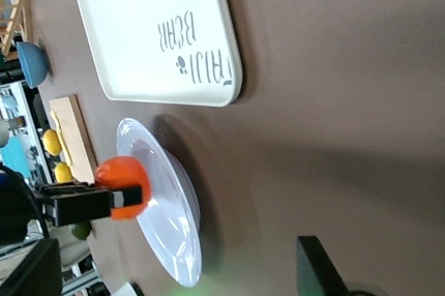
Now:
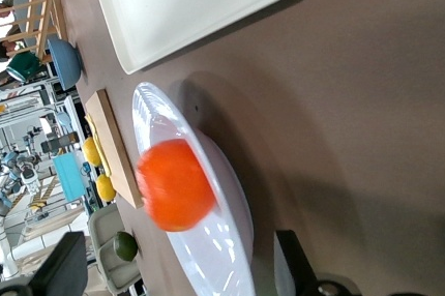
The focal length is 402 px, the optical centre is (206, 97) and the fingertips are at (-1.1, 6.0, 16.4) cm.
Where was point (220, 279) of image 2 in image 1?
[175, 247]
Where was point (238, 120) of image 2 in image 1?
[194, 150]
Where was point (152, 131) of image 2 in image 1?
[132, 149]
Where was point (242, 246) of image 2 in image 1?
[195, 226]
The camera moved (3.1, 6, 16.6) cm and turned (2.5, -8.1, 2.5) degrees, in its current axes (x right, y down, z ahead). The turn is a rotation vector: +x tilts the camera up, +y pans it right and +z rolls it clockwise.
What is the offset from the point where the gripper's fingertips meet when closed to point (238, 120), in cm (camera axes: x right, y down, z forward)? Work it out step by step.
Match in image 1: (194, 150)
Lens distortion: small
Corrected for the turn = (194, 150) rotated by (-2.5, 8.1, -2.5) degrees = (254, 168)
Shift in y = 168 - 120 = 48 px
Pixels from centre = 168 - 97 = 71 px
Depth = (focal length · move down - pixels from centre · move ahead) / shift = (402 · 6 - 71 · 16.6) / 48 = (2412 - 1178.6) / 48 = 1233.4 / 48 = 25.7 cm
Right of the camera = (x - centre x) · depth / focal length = (238 - 206) · 25.7 / 402 = 2.0 cm
Down from the camera = (y - centre y) · depth / focal length = (120 - 97) · 25.7 / 402 = 1.5 cm
Offset = (right, down, depth) - fingertips = (2.0, 1.5, 25.7) - (-1.1, 6.0, 16.4) = (3.1, -4.5, 9.3) cm
Would closing now pinch that exact spot? no
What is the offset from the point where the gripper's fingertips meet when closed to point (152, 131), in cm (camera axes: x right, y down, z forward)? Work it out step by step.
Match in image 1: (132, 149)
Lens distortion: small
Corrected for the turn = (132, 149) rotated by (-2.5, 8.1, -2.5) degrees = (192, 168)
Shift in x = 192 - 152 = 40 px
Pixels from centre = 192 - 206 = -14 px
Depth = (focal length · move right - pixels from centre · move ahead) / shift = (402 · 3.1 - (-14) · 16.6) / 40 = (1246.2 - (-232.4)) / 40 = 1478.6 / 40 = 37.0 cm
Right of the camera = (x - centre x) · depth / focal length = (152 - 206) · 37.0 / 402 = -5.0 cm
Down from the camera = (y - centre y) · depth / focal length = (131 - 97) · 37.0 / 402 = 3.1 cm
Offset = (right, down, depth) - fingertips = (-5.0, 3.1, 37.0) - (-1.1, 6.0, 16.4) = (-3.9, -2.9, 20.6) cm
Would closing now pinch that exact spot? no
